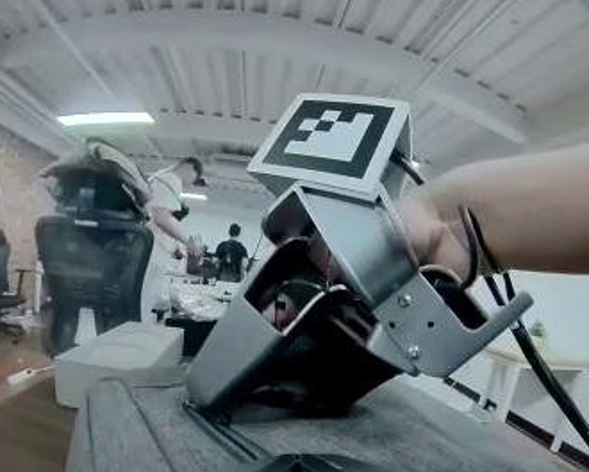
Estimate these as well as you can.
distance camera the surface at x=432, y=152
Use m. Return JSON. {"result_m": 3.67}
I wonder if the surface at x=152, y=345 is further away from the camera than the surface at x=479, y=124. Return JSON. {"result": false}
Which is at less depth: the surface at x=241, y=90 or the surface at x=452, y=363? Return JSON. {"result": "surface at x=452, y=363"}
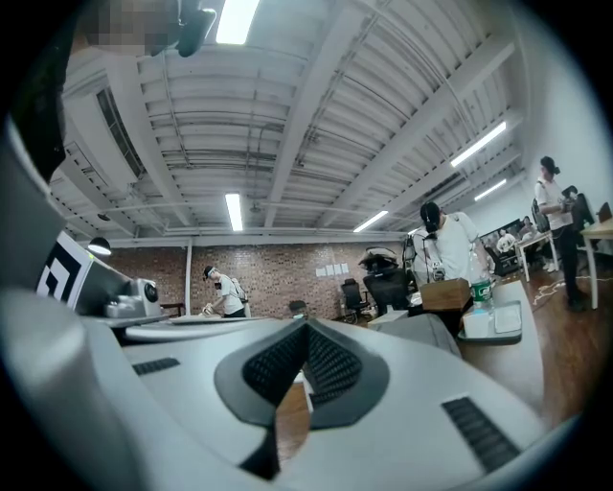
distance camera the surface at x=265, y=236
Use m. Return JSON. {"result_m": 3.78}
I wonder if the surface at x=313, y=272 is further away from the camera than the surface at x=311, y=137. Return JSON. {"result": true}
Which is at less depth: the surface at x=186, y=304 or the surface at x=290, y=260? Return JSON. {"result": "surface at x=186, y=304"}
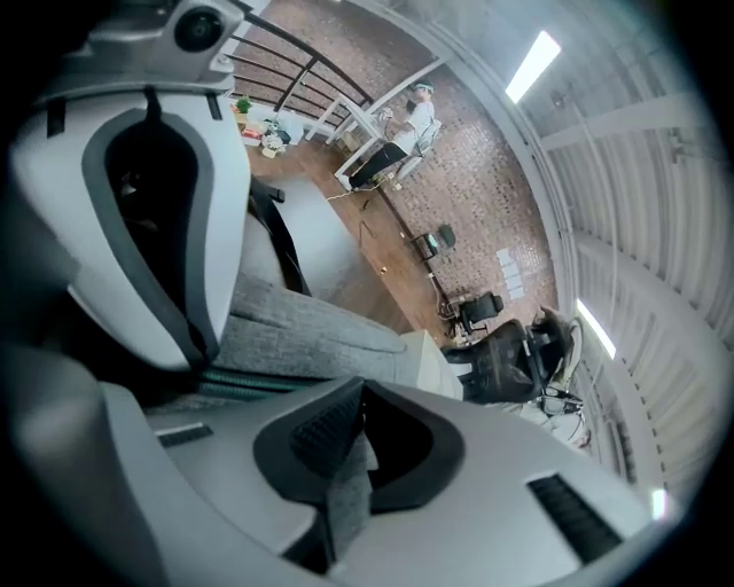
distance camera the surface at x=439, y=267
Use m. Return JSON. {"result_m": 3.22}
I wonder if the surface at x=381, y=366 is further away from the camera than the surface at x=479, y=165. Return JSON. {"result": false}
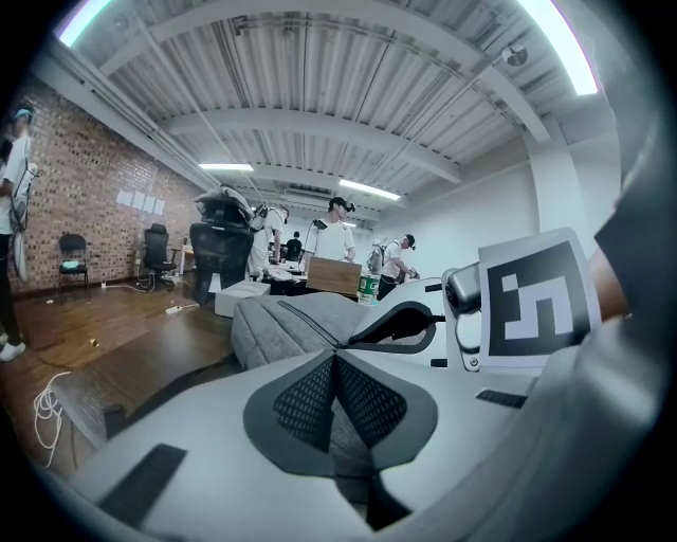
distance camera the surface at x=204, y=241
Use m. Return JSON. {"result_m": 0.99}
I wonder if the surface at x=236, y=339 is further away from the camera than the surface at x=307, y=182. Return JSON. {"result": false}
